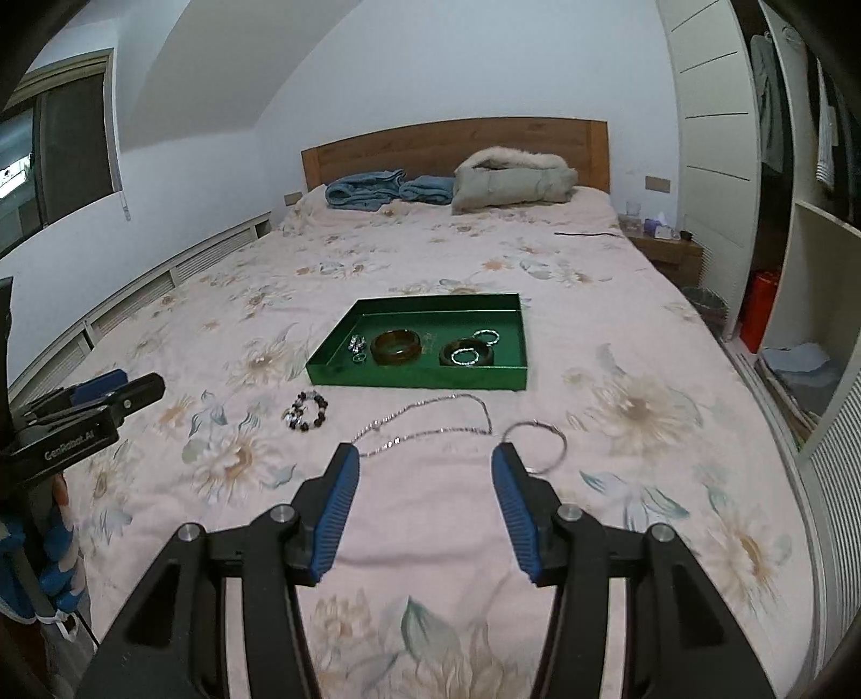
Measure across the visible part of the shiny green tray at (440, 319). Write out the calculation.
True size ≈ 30.9 cm
Edge pixels: (323, 342), (525, 342)
Apparent size = 525 − 323 = 202 px
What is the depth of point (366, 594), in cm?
21.7
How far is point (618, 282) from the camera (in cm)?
62.8
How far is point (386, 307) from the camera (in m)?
0.606
